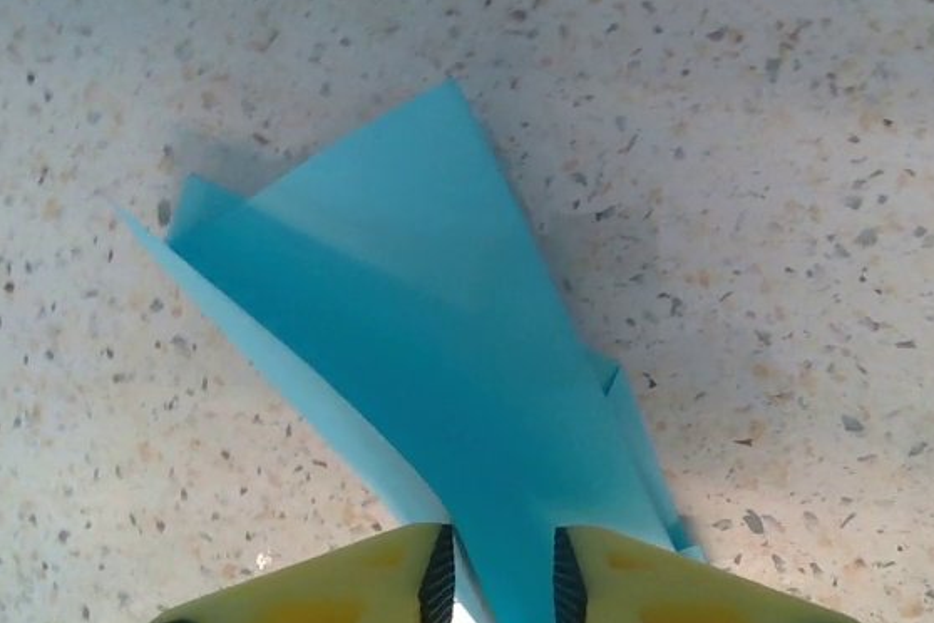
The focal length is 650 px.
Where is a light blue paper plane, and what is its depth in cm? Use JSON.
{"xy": [382, 282], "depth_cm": 12.7}
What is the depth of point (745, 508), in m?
0.127
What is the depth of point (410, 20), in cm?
12.7
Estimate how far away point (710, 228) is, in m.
0.123
